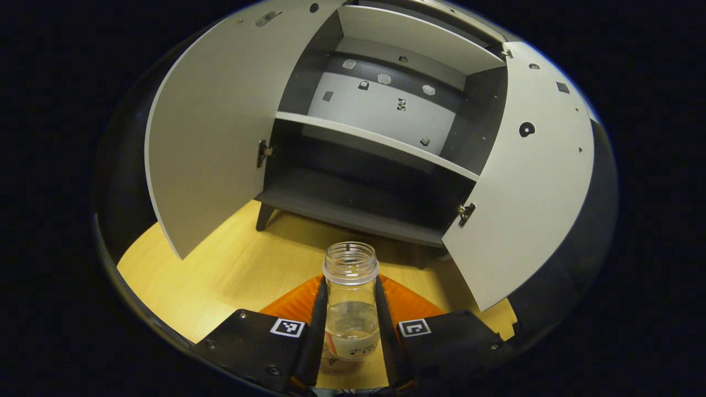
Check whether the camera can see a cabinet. yep
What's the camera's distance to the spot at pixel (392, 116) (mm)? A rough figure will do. about 498 mm
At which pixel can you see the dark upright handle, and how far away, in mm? There isn't a dark upright handle in this view.
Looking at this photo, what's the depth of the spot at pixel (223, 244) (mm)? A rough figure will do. about 307 mm
